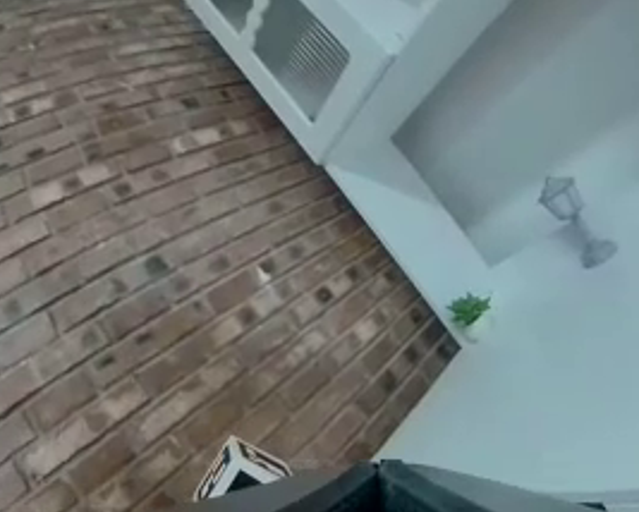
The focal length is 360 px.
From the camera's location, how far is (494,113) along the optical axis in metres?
0.732

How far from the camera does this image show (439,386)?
2.063 ft

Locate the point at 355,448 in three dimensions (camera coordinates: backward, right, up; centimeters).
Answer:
(-65.6, 6.3, -38.0)

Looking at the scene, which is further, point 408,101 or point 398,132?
point 398,132

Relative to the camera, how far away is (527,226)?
0.776 m

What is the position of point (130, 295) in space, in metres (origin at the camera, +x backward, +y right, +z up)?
(-0.632, -0.343, -0.067)

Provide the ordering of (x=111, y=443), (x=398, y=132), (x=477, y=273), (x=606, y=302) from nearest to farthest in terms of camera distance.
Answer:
(x=606, y=302), (x=111, y=443), (x=477, y=273), (x=398, y=132)

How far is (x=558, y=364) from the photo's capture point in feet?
1.299

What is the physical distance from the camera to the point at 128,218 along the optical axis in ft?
2.267

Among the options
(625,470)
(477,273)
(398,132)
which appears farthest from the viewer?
(398,132)

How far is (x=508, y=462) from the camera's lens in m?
0.305

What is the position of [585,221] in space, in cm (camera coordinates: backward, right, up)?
(-58.8, 50.8, 7.6)

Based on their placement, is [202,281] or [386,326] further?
[386,326]

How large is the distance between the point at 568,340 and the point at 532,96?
1.734 ft

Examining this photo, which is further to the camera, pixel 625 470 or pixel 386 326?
pixel 386 326

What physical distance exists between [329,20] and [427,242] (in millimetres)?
494

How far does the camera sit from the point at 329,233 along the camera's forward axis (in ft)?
2.865

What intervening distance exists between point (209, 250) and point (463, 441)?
0.577 metres

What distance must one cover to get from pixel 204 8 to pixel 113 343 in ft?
2.629

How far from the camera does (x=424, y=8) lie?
479mm

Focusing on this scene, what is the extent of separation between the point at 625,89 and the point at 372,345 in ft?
2.465

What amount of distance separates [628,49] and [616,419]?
67.6cm

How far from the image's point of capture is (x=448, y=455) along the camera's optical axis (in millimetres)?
398
